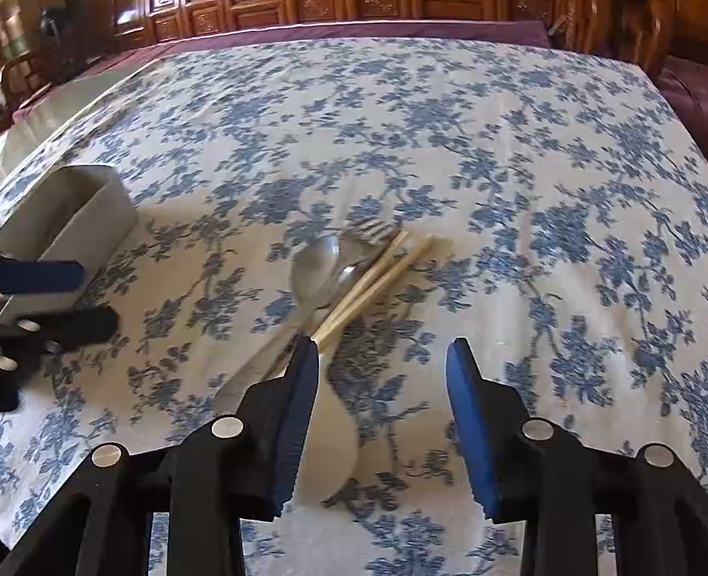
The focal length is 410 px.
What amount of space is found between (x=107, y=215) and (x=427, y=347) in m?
0.28

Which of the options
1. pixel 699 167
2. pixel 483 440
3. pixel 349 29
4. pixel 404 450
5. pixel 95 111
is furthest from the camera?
pixel 349 29

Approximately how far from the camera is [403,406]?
0.689ft

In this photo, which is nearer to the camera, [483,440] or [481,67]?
[483,440]

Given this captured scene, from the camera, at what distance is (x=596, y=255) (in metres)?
0.26

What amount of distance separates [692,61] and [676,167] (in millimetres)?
1007

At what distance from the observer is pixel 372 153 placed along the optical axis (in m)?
0.37

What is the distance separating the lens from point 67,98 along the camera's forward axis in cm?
73.3

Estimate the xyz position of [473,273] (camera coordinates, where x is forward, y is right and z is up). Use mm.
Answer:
(261, 78, 9)

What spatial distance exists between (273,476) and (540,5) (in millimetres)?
1335

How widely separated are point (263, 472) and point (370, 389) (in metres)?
0.15

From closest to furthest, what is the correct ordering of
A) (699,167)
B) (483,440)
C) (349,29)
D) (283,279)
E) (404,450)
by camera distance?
(483,440) < (404,450) < (283,279) < (699,167) < (349,29)

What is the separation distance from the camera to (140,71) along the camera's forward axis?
69.9cm

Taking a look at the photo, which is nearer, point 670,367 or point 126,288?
point 670,367

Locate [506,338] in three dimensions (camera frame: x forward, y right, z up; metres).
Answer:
(0.226, 0.088, -0.031)

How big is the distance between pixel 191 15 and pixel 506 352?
170.2cm

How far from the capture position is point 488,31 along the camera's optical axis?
919 millimetres

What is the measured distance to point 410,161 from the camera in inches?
13.87

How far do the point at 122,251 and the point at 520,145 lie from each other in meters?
0.38

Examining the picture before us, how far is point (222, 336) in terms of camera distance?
253mm

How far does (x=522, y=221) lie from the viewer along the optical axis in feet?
0.94

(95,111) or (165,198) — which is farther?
(95,111)

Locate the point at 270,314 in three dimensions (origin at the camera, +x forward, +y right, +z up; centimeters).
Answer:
(26.1, -5.3, -1.8)
